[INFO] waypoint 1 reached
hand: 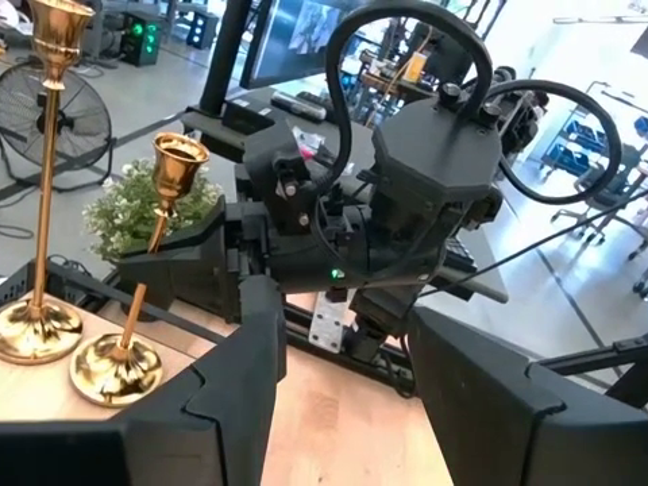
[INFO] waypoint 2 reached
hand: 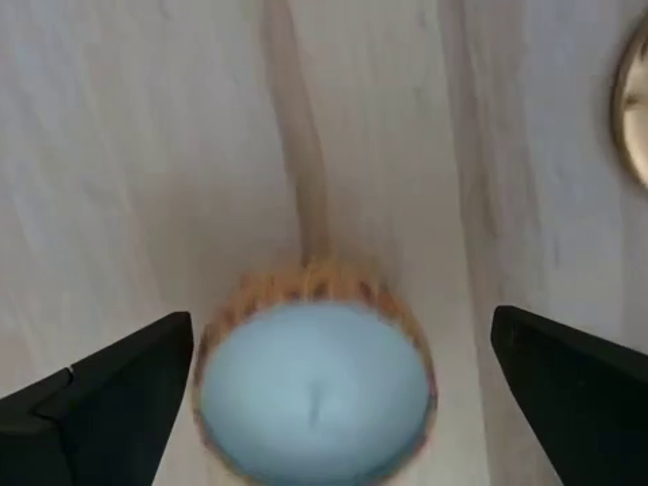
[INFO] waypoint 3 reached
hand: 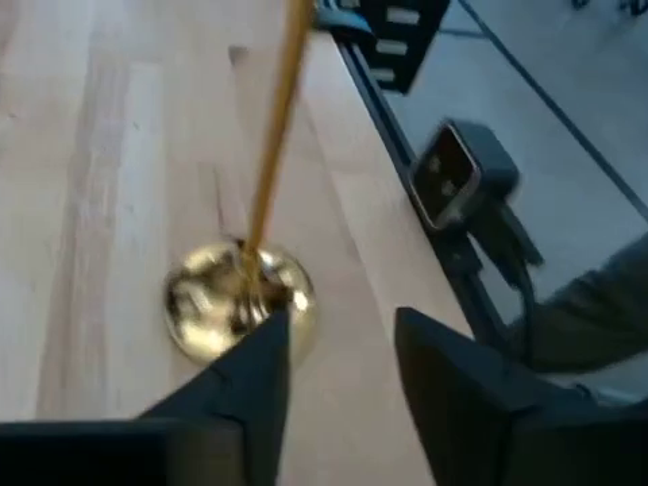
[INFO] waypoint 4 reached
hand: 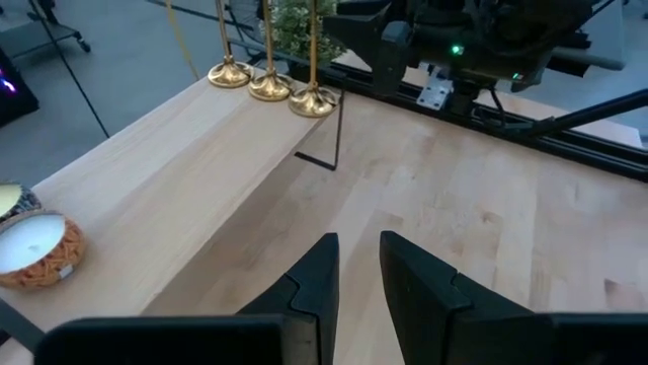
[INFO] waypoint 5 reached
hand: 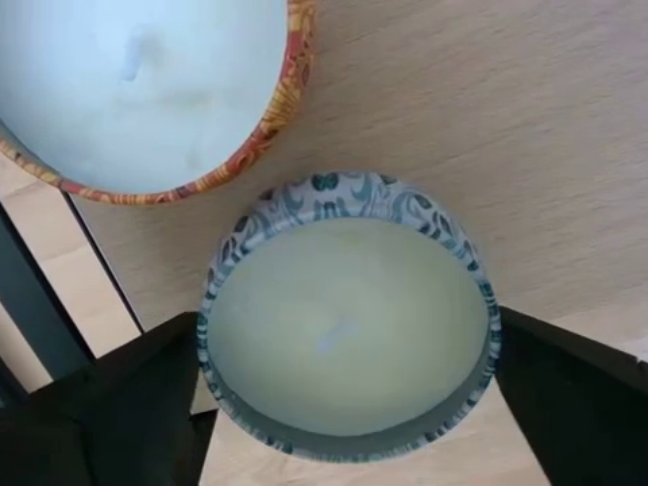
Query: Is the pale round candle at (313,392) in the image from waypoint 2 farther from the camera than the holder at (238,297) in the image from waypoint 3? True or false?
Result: False.
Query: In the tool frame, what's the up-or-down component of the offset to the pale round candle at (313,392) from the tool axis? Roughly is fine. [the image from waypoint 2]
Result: 14 mm down.
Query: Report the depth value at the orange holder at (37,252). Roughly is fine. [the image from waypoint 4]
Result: Approximately 241 mm.
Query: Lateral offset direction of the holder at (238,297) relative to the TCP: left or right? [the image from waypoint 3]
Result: Left.
